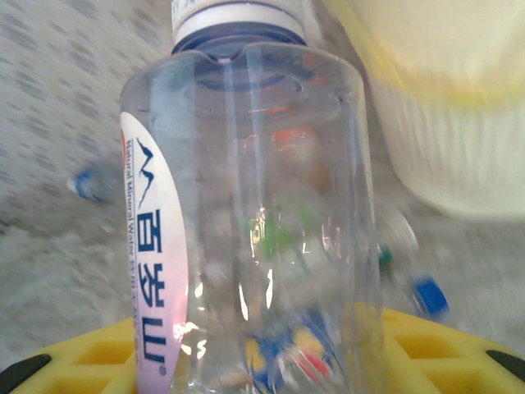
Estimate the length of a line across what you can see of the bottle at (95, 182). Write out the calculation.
Real size ≈ 7.5 cm
Endpoints: (95, 163), (95, 201)
Size in pixels = 201 − 163 = 38 px
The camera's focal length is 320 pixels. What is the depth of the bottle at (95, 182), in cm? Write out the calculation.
Depth = focal length × real size / size in pixels = 320 × 7.5 / 38 = 63.2 cm
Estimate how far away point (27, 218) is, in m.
0.732
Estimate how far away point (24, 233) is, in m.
0.691
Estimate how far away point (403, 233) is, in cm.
34.9
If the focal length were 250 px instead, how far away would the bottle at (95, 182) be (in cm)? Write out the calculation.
Depth = focal length × real size / size in pixels = 250 × 7.5 / 38 = 49.3 cm
